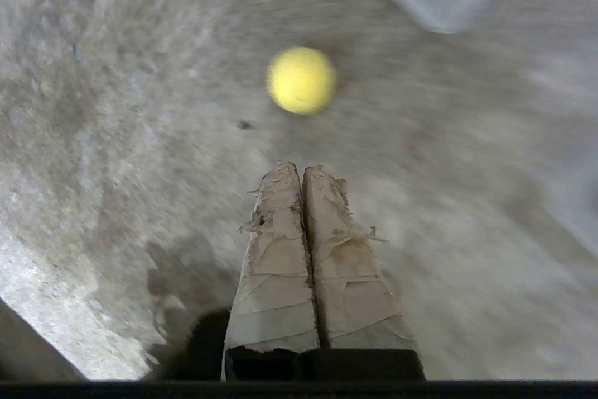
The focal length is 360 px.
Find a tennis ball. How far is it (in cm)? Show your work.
Location: (301, 79)
Opposite edges: (268, 72), (334, 88)
Size in pixels = sqrt((334 - 268)^2 + (88 - 72)^2) = 68 px
True size ≈ 7.0 cm
Depth = focal length * true size / size in pixels = 360 * 7.0 / 68 = 37.1 cm
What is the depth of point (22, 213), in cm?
64.9
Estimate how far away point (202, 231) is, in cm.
54.0
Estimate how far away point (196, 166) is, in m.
0.495
